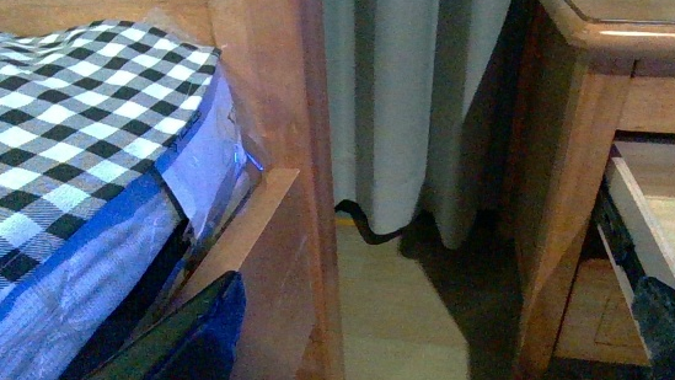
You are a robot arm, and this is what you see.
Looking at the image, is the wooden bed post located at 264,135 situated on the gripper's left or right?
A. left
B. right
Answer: A
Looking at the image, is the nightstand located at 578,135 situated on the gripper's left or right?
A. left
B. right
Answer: B
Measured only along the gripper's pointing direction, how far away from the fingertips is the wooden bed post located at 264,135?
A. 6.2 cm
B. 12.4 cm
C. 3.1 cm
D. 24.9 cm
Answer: D
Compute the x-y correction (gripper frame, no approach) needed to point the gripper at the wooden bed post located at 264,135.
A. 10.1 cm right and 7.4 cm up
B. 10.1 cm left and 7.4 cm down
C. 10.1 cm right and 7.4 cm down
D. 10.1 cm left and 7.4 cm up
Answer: B
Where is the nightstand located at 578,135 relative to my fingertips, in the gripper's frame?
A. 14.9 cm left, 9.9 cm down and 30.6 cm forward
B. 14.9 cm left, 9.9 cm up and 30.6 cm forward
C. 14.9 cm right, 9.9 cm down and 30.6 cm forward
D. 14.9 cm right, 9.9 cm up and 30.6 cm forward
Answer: C
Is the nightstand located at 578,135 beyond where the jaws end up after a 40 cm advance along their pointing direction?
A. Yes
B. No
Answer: B
